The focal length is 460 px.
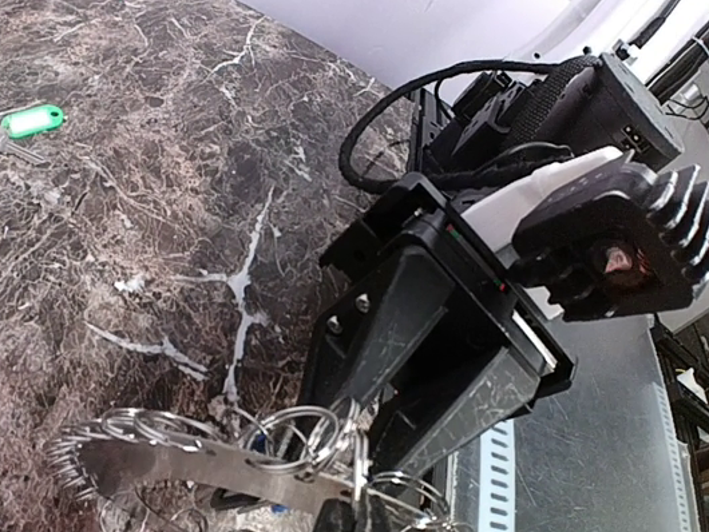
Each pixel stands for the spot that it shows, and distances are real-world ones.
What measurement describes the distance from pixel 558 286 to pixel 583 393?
0.38m

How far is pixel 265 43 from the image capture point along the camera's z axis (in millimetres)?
488

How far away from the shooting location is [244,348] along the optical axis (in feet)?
0.84

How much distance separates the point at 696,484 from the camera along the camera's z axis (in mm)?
474

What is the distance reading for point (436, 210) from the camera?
0.510 ft

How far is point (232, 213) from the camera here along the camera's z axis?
0.31m

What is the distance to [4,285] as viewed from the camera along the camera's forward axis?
0.633 feet

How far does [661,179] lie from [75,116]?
34.5cm

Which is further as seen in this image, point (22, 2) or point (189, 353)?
point (22, 2)

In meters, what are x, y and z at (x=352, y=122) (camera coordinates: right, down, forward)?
(-0.002, -0.154, 0.478)

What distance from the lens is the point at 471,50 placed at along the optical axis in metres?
0.61

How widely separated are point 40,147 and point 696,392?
0.91 metres

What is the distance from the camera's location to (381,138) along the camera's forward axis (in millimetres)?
492

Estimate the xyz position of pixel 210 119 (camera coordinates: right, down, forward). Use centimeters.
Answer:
(-11.9, -12.2, 35.7)

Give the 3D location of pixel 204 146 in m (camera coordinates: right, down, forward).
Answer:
(-0.116, -0.093, 0.335)

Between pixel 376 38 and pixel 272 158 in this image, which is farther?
pixel 376 38

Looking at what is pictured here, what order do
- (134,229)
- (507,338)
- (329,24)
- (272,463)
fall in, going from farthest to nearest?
(329,24), (134,229), (507,338), (272,463)

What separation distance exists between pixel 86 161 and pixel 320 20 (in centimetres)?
46.1

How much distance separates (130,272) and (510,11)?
0.59m

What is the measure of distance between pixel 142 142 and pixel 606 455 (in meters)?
0.50

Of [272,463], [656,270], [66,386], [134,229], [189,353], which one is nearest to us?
[656,270]

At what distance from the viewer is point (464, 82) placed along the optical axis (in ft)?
2.10
